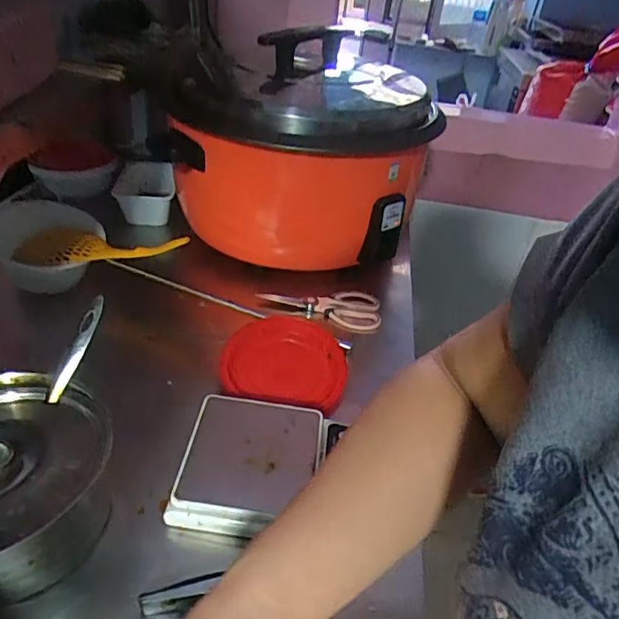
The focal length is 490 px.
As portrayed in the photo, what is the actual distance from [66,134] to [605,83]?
62.25 inches

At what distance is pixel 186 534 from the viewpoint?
502 mm

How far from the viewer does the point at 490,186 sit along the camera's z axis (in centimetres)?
109.0

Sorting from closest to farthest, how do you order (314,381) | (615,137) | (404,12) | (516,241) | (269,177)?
(314,381) < (269,177) < (615,137) < (516,241) < (404,12)

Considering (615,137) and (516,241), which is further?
(516,241)

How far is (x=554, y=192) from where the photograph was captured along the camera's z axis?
111.1cm

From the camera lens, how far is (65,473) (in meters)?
0.413

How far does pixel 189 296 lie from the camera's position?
0.784m

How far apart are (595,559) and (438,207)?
1.036 meters

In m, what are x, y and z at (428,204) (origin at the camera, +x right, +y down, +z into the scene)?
(0.278, -0.245, 1.153)

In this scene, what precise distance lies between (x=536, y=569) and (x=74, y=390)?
1.485 feet

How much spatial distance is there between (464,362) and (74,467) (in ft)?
1.083

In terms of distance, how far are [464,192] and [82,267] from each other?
783mm

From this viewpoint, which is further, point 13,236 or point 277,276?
point 277,276

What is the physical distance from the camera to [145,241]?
1.027 metres

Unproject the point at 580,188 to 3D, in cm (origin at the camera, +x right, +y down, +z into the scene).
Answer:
(60.7, -27.1, 110.3)

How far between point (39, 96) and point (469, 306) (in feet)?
3.856

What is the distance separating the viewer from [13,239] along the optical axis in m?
0.716

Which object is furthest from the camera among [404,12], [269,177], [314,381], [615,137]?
[404,12]

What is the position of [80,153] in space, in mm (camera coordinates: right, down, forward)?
(-604, -411, 1303)

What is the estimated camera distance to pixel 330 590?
0.283 meters

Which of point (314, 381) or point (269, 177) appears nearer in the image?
point (314, 381)

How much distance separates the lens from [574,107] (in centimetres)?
153.9
